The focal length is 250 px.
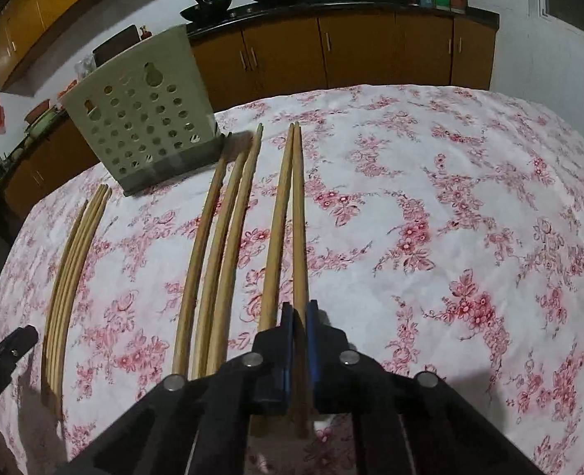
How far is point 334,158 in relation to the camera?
8.30 inches

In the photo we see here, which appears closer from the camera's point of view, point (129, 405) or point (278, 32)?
point (129, 405)

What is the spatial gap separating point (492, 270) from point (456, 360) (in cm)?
6.3

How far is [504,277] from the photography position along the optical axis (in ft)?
0.38

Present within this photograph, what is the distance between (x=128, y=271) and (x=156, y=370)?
3.48 inches

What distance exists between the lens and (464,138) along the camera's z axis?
210 millimetres

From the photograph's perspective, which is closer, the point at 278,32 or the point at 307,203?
the point at 307,203

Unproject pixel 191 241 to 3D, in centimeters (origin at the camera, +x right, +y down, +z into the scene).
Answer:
(-7.5, 0.3, 17.9)

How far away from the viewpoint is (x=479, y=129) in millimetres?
220

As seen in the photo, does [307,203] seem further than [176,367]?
Yes

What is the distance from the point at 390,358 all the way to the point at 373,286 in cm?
4.1

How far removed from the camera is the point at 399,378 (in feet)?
0.23

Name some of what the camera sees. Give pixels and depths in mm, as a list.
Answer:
- holder (144, 110): 181 mm

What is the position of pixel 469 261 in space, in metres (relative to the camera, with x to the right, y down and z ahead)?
(0.109, 0.013, 0.128)

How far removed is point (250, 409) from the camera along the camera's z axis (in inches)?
2.46

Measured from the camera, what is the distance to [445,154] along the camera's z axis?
195mm

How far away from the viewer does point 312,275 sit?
0.473 feet

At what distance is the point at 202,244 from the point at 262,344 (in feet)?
0.34
